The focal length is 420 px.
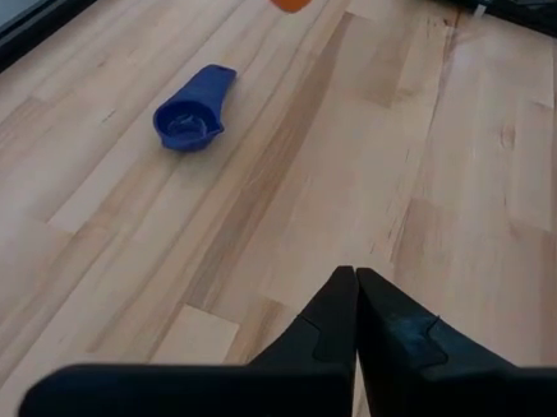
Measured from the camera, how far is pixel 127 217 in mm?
331

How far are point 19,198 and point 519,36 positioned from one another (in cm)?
60.7

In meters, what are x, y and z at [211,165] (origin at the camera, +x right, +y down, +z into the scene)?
(-0.056, -0.037, 0.366)

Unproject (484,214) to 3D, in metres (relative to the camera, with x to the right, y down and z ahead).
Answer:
(0.189, 0.006, 0.360)

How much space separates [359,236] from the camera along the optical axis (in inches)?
13.26

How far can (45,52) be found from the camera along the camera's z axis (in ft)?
1.395

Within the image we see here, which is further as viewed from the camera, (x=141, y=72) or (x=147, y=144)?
(x=141, y=72)

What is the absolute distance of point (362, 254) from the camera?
0.328 metres

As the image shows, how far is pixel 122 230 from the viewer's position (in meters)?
0.324

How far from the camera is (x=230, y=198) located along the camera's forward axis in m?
0.348

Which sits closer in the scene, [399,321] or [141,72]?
[399,321]

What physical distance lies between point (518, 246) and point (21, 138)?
0.432m

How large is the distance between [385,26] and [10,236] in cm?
45.6

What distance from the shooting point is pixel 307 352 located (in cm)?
6.2

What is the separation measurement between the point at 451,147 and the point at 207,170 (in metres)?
0.241

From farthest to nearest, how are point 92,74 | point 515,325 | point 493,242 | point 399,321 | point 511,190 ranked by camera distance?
point 92,74, point 511,190, point 493,242, point 515,325, point 399,321

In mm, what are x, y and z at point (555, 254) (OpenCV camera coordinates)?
(247, 41, 342)

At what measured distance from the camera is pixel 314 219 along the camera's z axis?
0.342 m

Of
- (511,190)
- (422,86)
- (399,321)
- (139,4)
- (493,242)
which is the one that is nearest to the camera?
(399,321)

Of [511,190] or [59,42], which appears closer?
[511,190]

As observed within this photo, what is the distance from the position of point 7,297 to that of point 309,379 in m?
0.315

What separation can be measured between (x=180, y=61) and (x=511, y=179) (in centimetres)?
35.4

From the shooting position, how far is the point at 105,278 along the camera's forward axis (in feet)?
0.991
